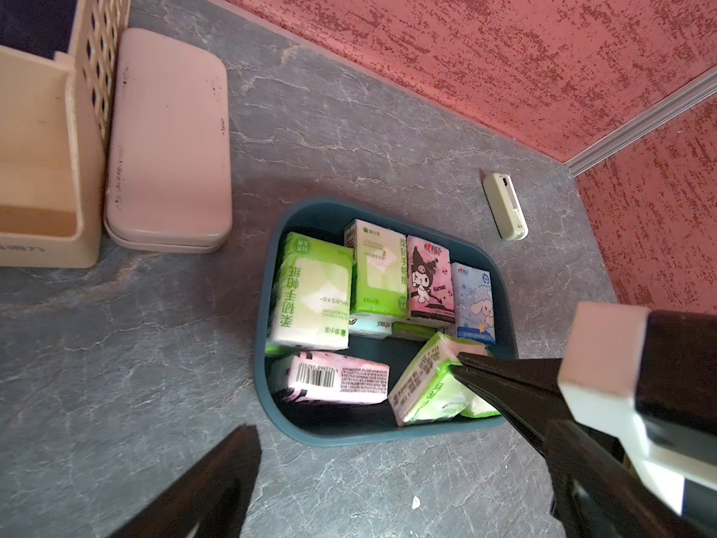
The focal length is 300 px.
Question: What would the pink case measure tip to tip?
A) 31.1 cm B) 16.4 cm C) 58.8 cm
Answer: B

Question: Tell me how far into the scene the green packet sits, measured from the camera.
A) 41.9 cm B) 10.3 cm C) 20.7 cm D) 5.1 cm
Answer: C

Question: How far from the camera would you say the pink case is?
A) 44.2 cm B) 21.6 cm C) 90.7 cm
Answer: B

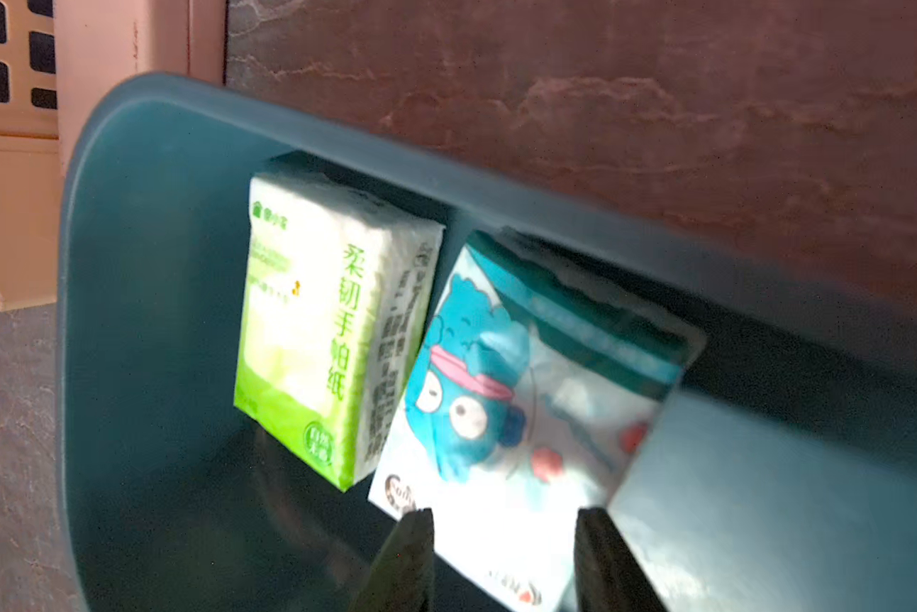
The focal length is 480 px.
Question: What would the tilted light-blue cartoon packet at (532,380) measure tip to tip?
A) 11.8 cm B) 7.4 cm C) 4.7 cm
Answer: B

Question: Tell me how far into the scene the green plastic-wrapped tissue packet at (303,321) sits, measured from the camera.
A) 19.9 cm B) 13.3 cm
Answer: B

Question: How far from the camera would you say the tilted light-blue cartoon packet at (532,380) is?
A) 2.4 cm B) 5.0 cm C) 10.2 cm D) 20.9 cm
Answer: C

